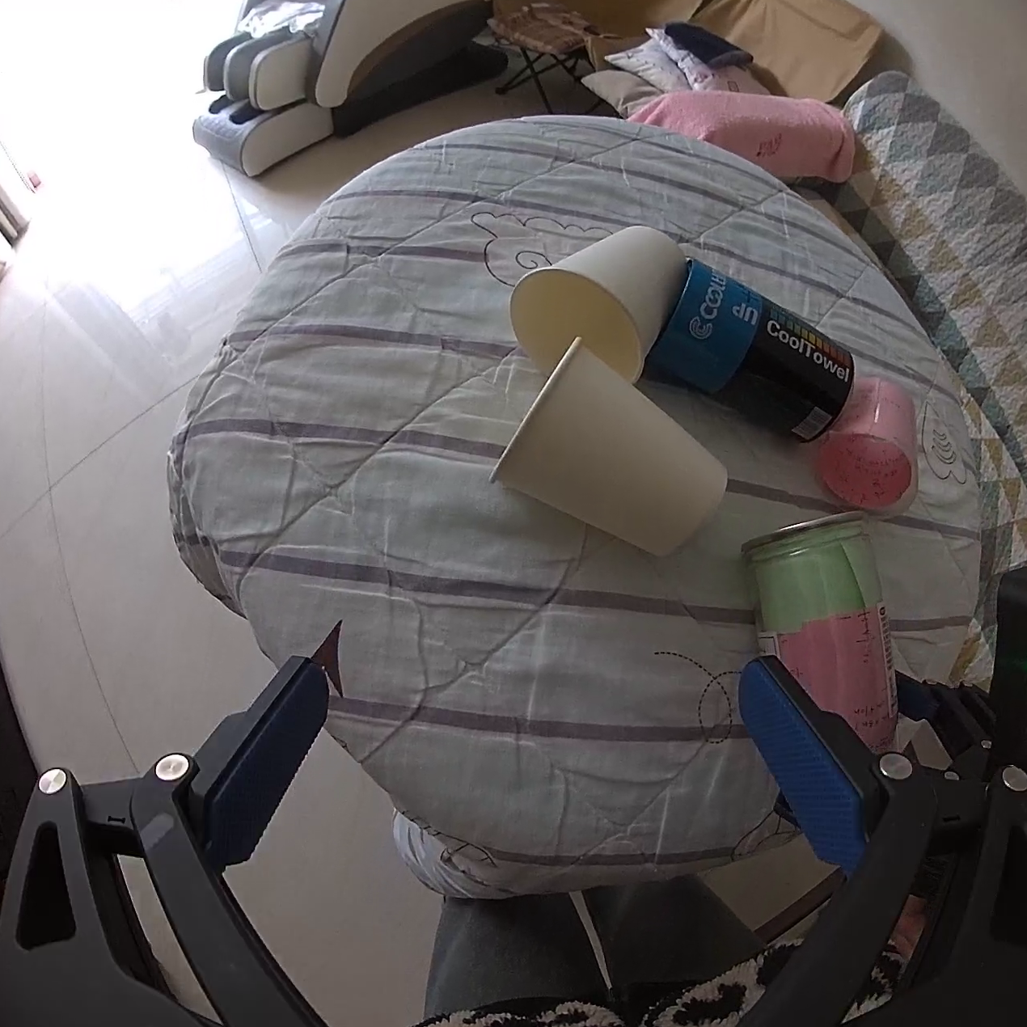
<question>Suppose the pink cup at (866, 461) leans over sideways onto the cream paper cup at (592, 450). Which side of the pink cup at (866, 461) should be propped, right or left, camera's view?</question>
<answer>Left</answer>
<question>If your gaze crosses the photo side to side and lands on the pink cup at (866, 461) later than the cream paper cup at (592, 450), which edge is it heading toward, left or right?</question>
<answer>Right</answer>
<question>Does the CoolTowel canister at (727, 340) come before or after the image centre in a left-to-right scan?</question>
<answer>After</answer>
